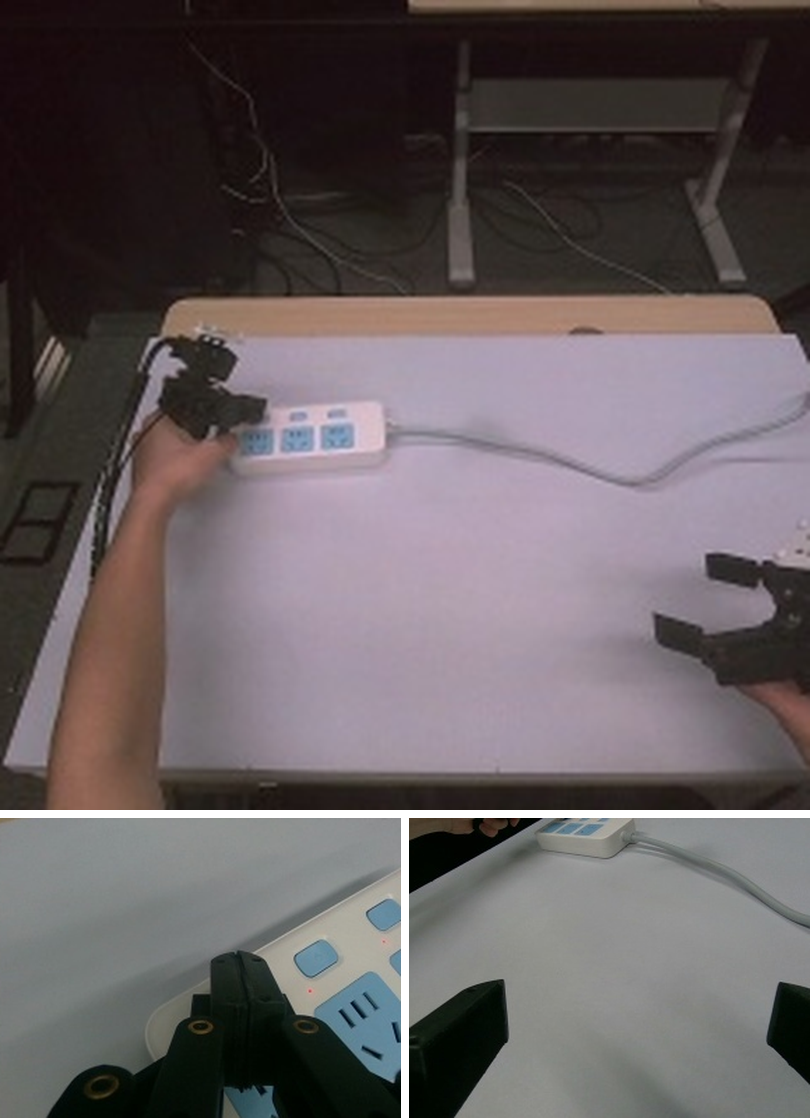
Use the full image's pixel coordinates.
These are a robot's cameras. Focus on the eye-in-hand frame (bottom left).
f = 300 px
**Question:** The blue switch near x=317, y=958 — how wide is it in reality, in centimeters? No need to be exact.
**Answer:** Roughly 1 centimeter.

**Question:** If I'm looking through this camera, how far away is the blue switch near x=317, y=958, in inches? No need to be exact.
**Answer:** Maybe 5 inches.

